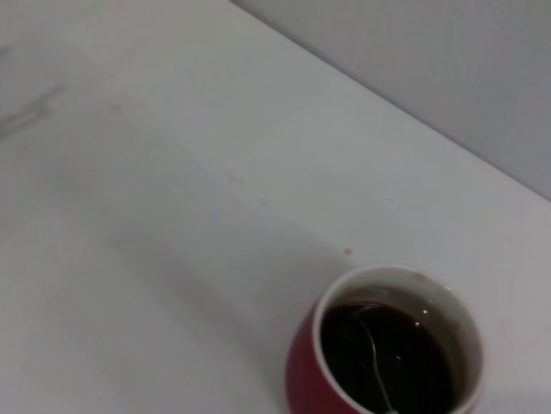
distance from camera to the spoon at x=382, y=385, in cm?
30.3
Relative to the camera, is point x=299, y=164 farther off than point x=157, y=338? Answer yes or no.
yes
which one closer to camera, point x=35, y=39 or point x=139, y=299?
point x=139, y=299
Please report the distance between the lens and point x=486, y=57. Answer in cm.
36.2
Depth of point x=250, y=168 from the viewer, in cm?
39.9
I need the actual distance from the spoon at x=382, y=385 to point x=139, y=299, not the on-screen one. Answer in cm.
15.7
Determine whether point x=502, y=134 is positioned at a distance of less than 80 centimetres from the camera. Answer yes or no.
yes
